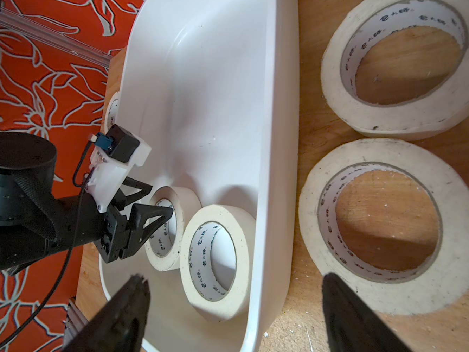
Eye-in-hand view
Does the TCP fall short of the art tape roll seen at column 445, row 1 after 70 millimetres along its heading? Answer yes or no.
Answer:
yes
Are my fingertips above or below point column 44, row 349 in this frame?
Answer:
above
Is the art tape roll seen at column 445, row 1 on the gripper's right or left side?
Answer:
right
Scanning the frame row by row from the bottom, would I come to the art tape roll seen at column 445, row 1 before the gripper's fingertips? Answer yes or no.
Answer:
no
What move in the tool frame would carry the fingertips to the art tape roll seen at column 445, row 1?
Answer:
150 millimetres to the right; 102 millimetres up; 134 millimetres forward
